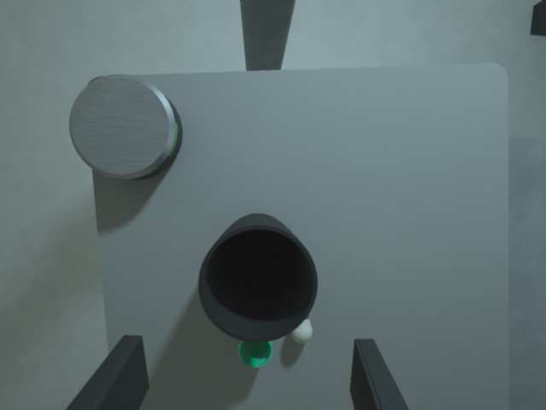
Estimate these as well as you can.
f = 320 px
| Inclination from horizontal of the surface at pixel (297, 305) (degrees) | 89 |
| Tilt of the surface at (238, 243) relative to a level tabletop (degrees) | 0 |
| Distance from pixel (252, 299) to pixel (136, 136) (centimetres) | 16.1 |
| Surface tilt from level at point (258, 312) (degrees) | 89 |
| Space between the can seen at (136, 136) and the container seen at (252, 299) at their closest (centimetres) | 7.7 |
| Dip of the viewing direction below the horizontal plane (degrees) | 85 |
